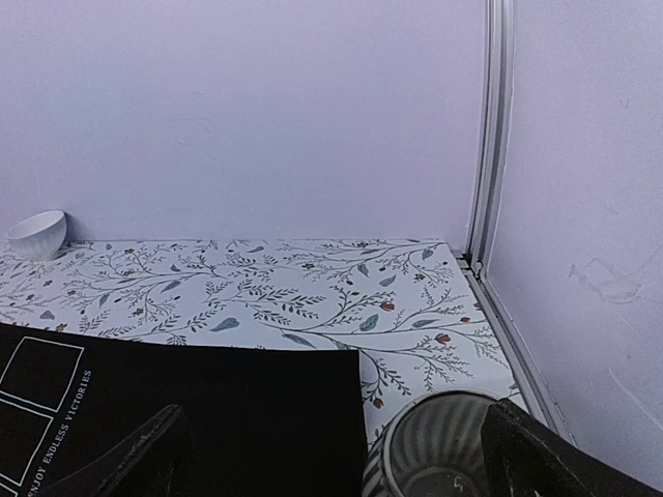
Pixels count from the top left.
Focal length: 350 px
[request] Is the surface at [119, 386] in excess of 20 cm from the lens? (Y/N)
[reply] Y
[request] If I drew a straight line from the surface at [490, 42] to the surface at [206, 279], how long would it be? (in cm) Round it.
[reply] 48 cm
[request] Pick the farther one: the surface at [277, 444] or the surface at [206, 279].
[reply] The surface at [206, 279]
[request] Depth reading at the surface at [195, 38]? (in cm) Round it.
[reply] 39 cm
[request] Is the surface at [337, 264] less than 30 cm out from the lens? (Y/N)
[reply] N
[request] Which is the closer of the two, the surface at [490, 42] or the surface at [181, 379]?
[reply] The surface at [181, 379]
